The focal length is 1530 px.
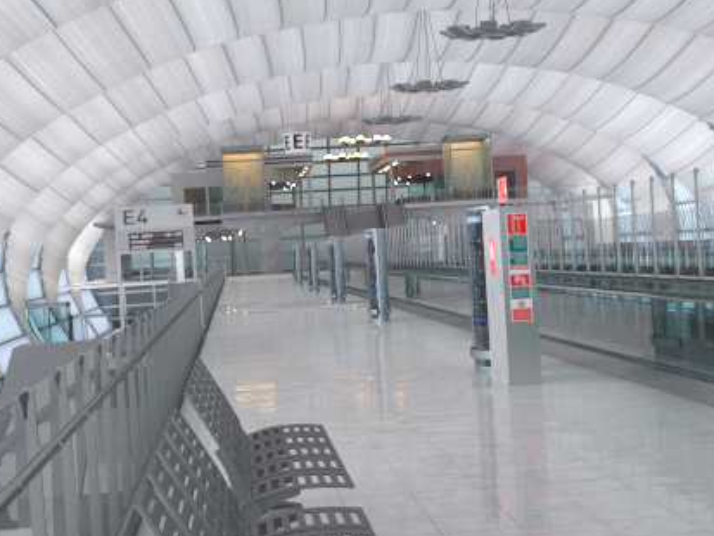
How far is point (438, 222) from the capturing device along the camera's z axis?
135ft

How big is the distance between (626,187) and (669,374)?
7735 millimetres

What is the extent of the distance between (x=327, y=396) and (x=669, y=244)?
5.90 meters

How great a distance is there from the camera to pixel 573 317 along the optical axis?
1826 cm

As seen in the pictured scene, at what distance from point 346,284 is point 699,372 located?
138 feet

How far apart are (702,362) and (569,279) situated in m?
10.9

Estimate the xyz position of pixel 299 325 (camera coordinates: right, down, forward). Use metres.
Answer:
(-1.16, 1.18, 31.27)

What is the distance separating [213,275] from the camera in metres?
51.6

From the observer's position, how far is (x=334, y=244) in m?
43.3

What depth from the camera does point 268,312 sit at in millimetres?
39918

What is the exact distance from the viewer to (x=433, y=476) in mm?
9804

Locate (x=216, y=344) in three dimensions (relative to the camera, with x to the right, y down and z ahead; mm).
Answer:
(-2379, 1308, 26188)

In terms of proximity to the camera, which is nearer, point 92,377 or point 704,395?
point 92,377

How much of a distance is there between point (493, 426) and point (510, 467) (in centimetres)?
230

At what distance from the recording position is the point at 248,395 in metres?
16.4

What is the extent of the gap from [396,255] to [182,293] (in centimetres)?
3148

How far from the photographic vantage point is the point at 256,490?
22.5 feet

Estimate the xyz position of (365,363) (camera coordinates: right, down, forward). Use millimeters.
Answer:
(115, 1235, 19789)

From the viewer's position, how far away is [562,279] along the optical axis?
2459 centimetres
